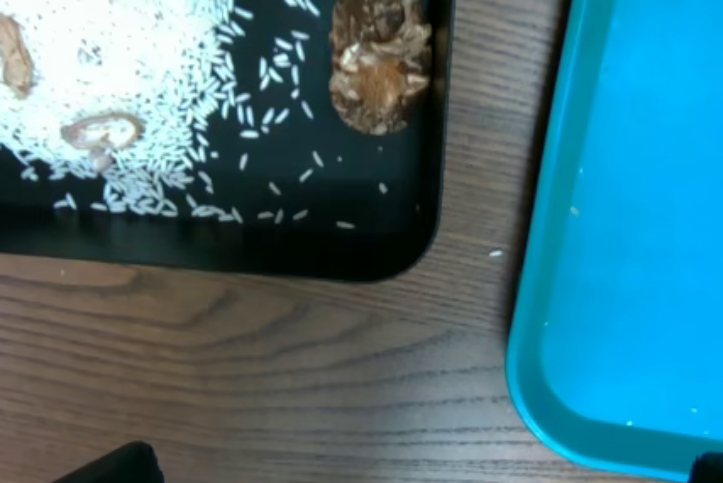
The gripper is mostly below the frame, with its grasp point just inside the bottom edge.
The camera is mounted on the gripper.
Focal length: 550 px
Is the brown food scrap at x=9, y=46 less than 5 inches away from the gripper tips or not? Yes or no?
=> no
